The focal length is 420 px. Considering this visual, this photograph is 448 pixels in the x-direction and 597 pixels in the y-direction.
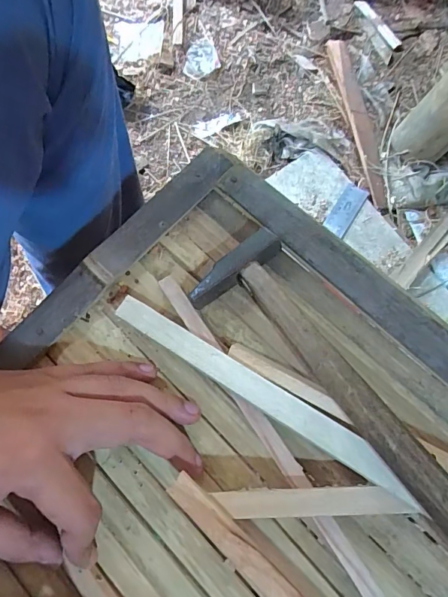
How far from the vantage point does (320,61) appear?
76.6 cm

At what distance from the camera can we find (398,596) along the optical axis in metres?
0.232

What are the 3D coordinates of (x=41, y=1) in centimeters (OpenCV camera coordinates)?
(-10.5, -17.0, 24.3)

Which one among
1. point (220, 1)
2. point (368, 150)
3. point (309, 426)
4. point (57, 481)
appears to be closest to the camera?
point (57, 481)

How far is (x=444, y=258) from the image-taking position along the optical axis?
641 millimetres

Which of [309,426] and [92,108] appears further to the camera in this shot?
[92,108]

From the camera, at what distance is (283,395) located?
0.805 ft

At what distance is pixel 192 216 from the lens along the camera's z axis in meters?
0.301

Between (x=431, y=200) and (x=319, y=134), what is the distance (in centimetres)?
21.4

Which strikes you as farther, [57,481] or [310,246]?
[310,246]

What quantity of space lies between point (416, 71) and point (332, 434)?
2.541 ft

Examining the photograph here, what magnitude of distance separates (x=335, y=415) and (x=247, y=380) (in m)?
0.053

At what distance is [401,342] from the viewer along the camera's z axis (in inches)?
10.23

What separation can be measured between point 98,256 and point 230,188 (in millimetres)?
103

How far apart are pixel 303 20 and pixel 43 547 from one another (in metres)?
0.919

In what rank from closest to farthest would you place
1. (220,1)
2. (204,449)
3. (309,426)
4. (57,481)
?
(57,481), (309,426), (204,449), (220,1)

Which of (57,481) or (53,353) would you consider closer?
(57,481)

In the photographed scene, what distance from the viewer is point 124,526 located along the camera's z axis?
25.7 cm

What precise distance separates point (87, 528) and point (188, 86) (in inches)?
29.75

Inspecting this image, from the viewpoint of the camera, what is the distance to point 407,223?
671 millimetres

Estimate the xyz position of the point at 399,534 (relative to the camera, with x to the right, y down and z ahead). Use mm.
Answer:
(99, 133, 239)

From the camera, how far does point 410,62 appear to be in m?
0.771

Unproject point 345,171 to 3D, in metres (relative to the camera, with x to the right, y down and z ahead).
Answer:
(0.197, -0.206, 0.688)
